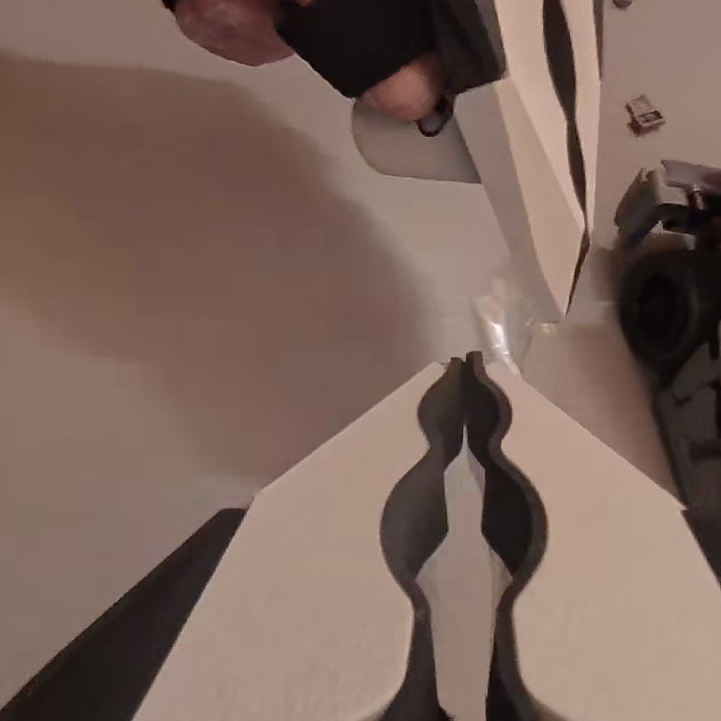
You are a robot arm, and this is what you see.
Is pixel x=431, y=293 nearer than 5 in to the camera or not? Yes or no? -> No
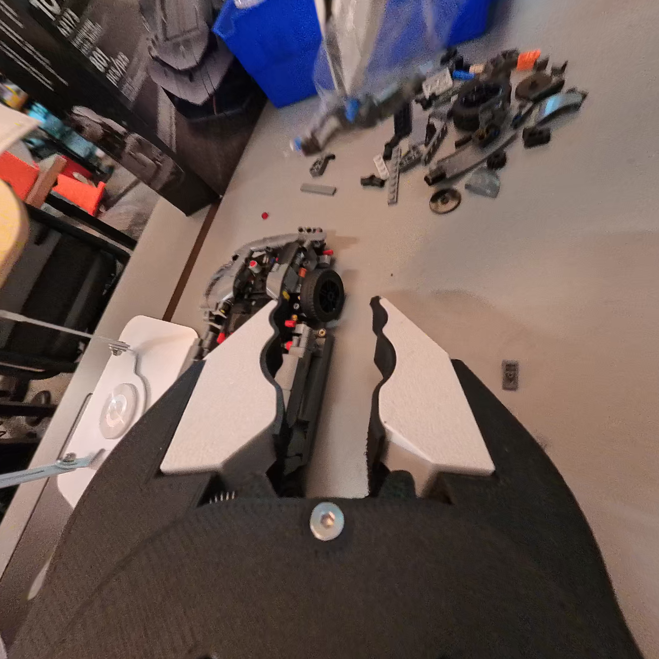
Is the partly built grey Lego car seen at x=271, y=278 nearer than 3 in to the camera or not? Yes or no? -> No
